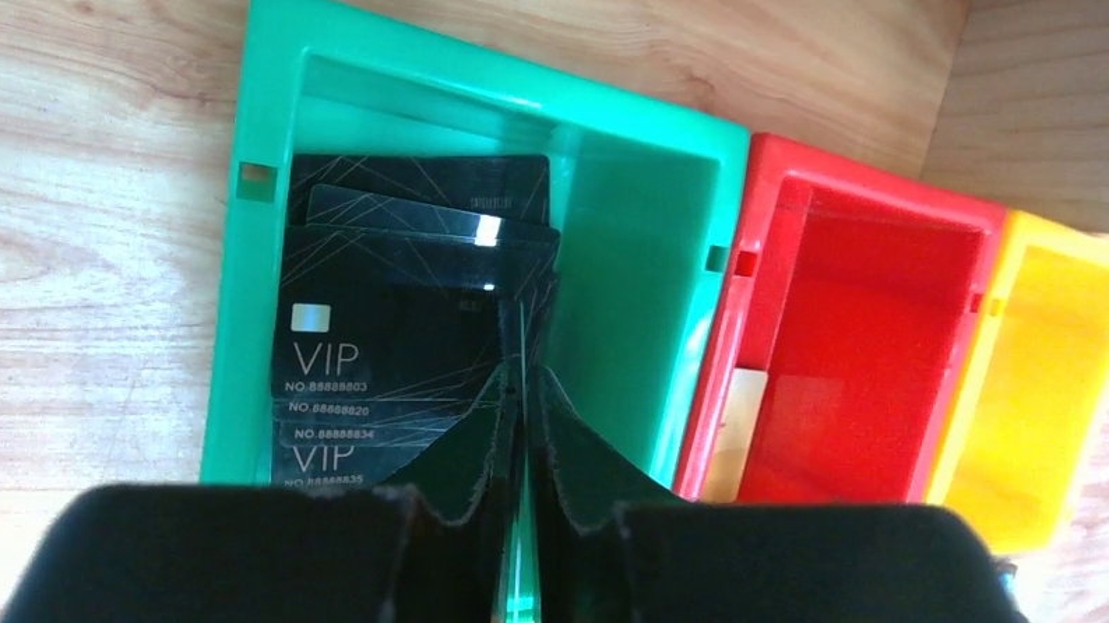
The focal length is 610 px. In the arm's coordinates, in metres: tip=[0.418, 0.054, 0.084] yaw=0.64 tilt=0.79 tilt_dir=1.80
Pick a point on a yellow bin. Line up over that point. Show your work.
Yellow bin: pixel (1028, 400)
Going straight down, the gripper lands at: (453, 327)
Error right in the image: about 0.279 m
Error up in the image: about -0.048 m
Image right, in the arm's axes = (cos(yaw), sin(yaw)) = (cos(0.64), sin(0.64)) = (0.802, 0.597)
Image up, in the arm's axes = (-sin(yaw), cos(yaw)) = (-0.597, 0.802)
Move = error right * image right + error up * image up = 0.279 * (0.802, 0.597) + (-0.048) * (-0.597, 0.802) = (0.252, 0.128) m
New position = tip + move = (0.418, 0.054) + (0.252, 0.128) = (0.670, 0.182) m
Distance to move = sqrt(0.252^2 + 0.128^2) = 0.283 m
Lined up before the move (within 0.02 m)? 0.283 >= 0.02, so no
